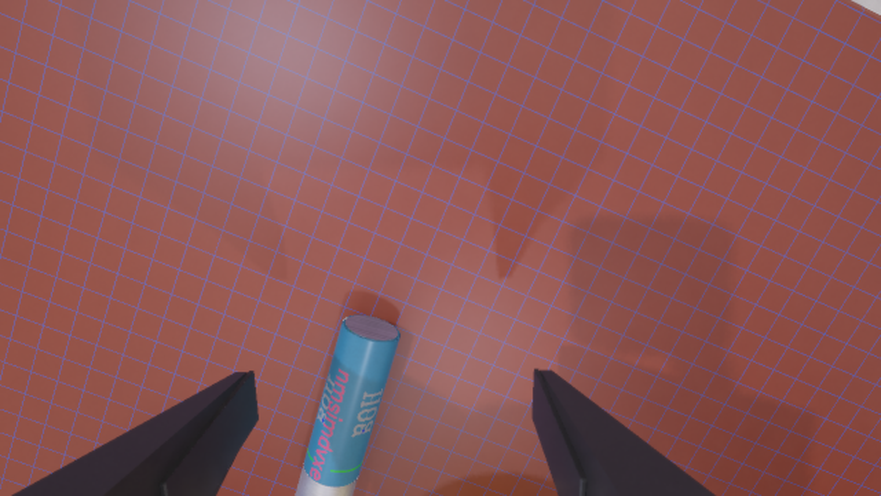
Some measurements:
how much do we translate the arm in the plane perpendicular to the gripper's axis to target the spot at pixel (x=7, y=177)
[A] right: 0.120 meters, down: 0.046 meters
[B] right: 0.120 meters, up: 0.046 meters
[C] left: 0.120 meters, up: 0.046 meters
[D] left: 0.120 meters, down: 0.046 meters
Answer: [C]
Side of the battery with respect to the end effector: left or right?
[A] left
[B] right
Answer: [A]
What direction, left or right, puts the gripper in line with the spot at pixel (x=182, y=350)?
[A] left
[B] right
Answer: [A]
